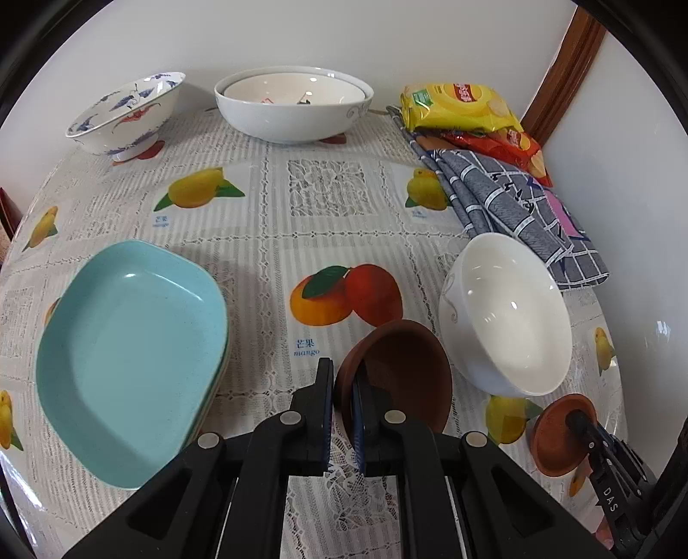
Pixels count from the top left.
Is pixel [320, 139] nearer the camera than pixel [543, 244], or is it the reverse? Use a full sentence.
Measured from the camera, the closer of pixel [320, 139] and pixel [543, 244] is pixel [543, 244].
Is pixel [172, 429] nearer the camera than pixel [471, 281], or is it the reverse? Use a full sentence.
Measured from the camera, the closer of pixel [172, 429] and pixel [471, 281] is pixel [172, 429].
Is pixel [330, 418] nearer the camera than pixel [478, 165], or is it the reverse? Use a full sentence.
Measured from the camera, the closer of pixel [330, 418] and pixel [478, 165] is pixel [330, 418].
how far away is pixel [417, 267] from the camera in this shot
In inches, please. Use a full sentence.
The depth of pixel [417, 267] is 8.5 inches.
